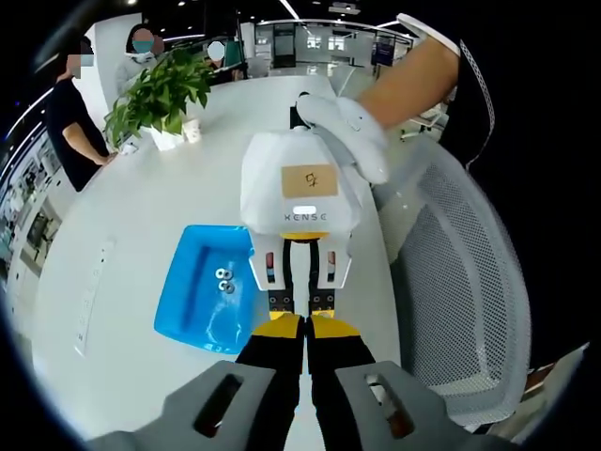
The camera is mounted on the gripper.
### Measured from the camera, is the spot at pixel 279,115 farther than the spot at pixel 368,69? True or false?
false

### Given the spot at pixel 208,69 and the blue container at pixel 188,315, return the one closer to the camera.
blue container at pixel 188,315

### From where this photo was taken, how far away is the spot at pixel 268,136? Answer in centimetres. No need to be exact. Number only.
10

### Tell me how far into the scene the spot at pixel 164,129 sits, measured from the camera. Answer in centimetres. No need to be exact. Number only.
43

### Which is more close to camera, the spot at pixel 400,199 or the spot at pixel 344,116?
spot at pixel 344,116

